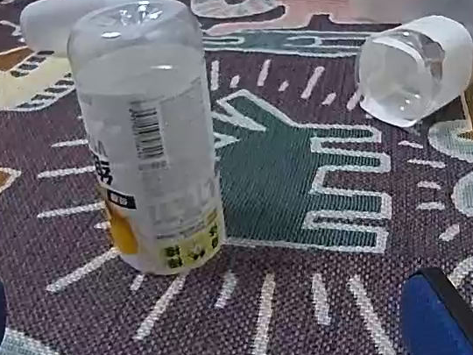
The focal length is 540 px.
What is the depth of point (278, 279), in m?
0.26
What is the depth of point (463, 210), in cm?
29.1
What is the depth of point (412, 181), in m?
0.32
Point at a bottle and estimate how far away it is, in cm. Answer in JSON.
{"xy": [136, 56], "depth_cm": 22.2}
